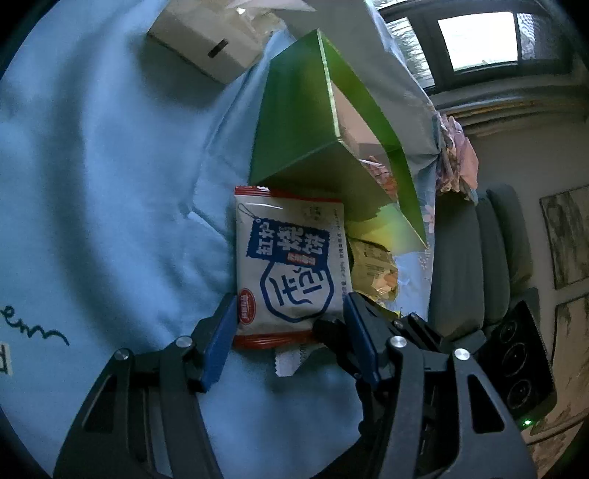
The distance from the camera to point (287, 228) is 14 cm.
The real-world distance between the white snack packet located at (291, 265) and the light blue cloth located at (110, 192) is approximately 11 cm.
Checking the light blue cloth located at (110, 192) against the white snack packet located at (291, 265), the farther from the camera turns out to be the white snack packet.
